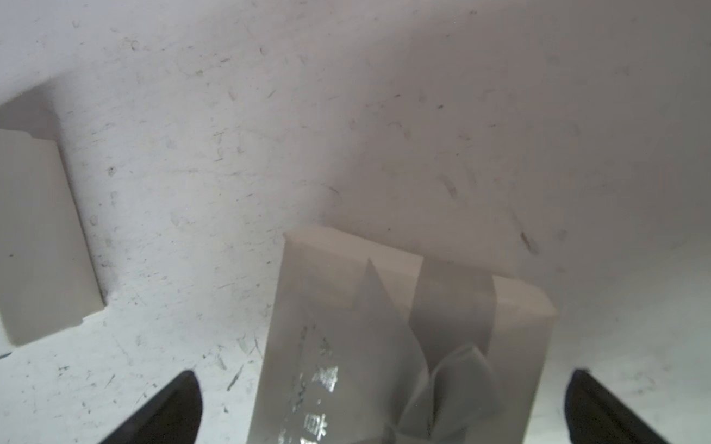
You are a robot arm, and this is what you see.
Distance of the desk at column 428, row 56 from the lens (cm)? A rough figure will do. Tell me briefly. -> Looks like 12 centimeters.
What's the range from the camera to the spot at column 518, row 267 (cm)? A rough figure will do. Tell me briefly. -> Close to 12 centimeters.
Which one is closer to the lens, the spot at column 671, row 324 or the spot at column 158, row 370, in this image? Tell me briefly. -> The spot at column 671, row 324 is closer to the camera.
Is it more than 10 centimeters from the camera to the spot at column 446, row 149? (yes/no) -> yes
